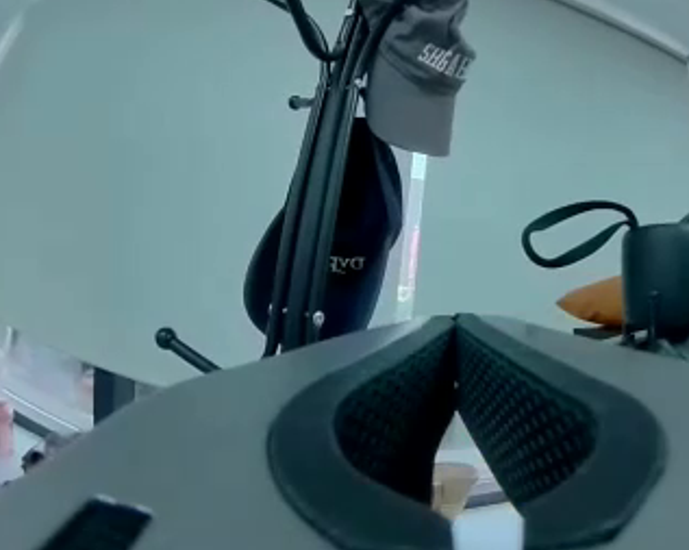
Q: Work out how far point x=159, y=40 is from the coat rack at x=329, y=183. No need to be exact. Write numbers in words.
A: one hundred fourteen centimetres
Q: Work out how far point x=555, y=181 is from point x=646, y=94. No need to be exact. Write numbers in words.
A: eighty-seven centimetres
Q: Work out how far point x=594, y=168 is from point x=209, y=122. No need to be exact. Write numbers in words.
A: one hundred thirty-nine centimetres
Q: Work out how far point x=557, y=92 is from point x=574, y=103. No need to be exact. Write numbers in words.
A: nine centimetres
Q: how far away is point x=159, y=40 from the camera in this shot
No need to be exact. Write numbers in words.
A: ninety-five centimetres
Q: Identify whichever of the coat rack at x=329, y=183 and point x=574, y=103 lies farther from the camera.
A: point x=574, y=103
Q: Camera distance of point x=209, y=122? No need to be exact. Write numbers in words.
A: ninety-six centimetres
Q: Depth of point x=646, y=94 from the viewer? No need to be exact. Write numbers in words.
A: ninety-seven centimetres
